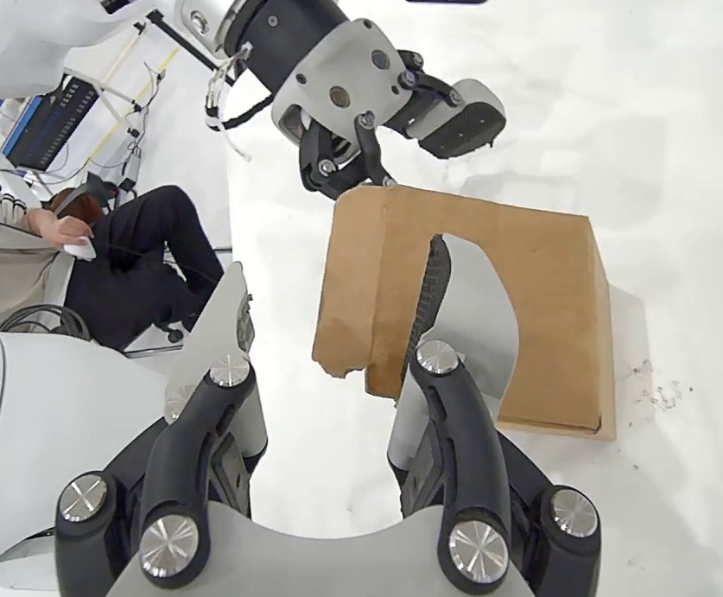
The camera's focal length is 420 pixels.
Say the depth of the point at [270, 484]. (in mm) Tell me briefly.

Somewhere near 326 millimeters.

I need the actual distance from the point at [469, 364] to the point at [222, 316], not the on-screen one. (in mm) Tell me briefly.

Around 62 millimeters, point to point.

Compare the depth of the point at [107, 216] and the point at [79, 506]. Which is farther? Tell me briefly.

The point at [107, 216] lies farther out.

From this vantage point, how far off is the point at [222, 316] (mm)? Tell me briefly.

Approximately 106 millimeters.

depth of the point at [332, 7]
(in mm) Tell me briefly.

194 millimeters from the camera.

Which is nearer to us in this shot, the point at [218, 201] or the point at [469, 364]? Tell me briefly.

The point at [469, 364] is the nearer one.

